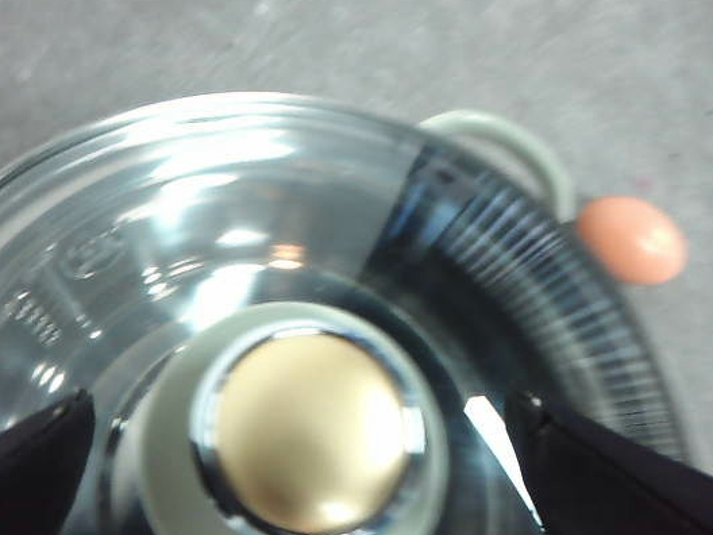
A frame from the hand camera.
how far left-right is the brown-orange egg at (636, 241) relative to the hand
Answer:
18.6cm right
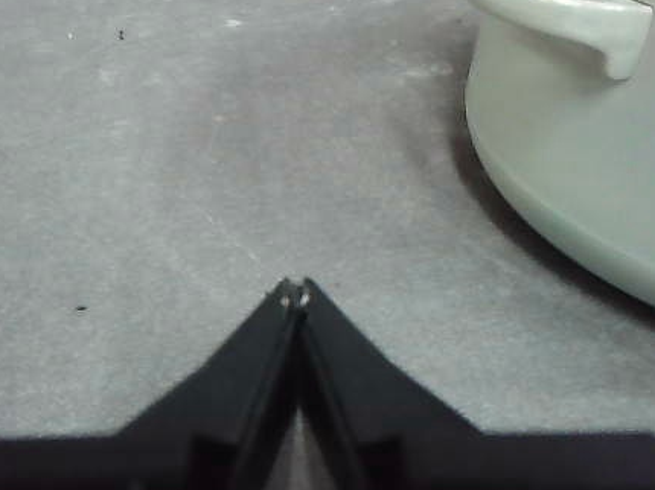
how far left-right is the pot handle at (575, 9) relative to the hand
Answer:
8.2cm right
